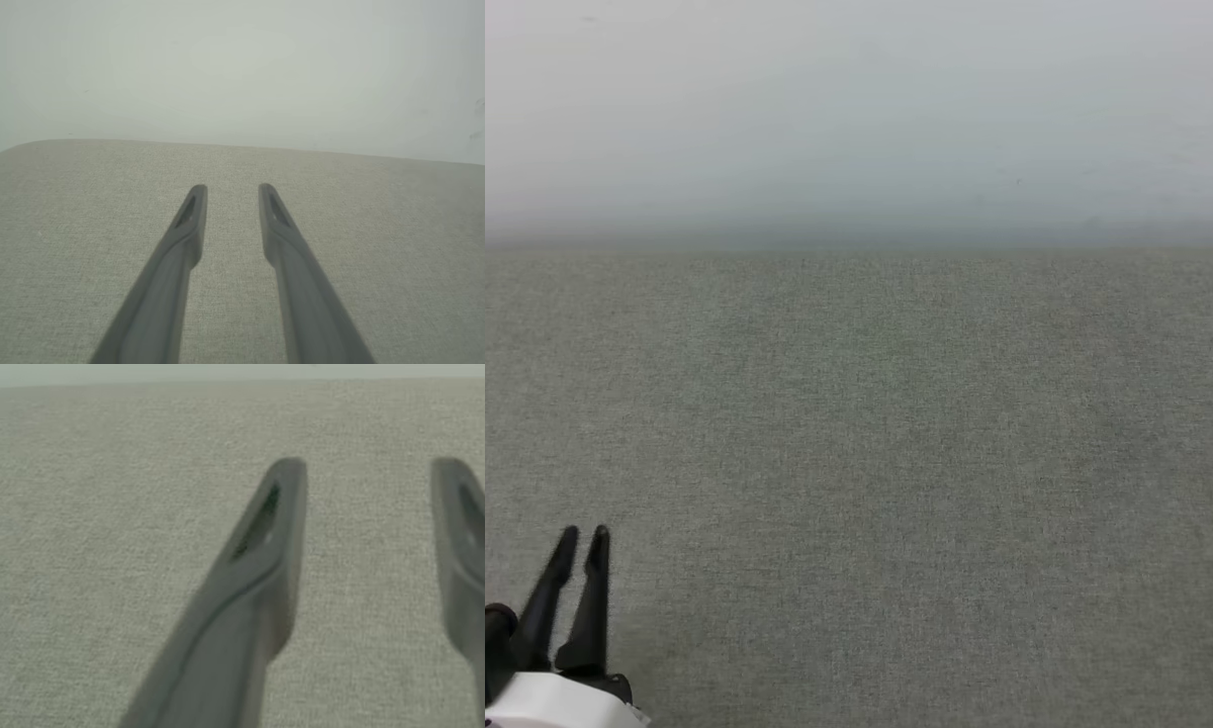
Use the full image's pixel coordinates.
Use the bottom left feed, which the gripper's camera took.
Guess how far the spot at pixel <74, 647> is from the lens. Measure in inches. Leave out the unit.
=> 12.2
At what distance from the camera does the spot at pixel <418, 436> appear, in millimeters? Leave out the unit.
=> 395
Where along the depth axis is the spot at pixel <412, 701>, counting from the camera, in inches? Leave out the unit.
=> 9.9
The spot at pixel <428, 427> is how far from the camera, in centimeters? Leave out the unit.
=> 40.3
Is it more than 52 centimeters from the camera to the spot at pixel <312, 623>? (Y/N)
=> N.
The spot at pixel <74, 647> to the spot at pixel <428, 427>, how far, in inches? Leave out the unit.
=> 10.1
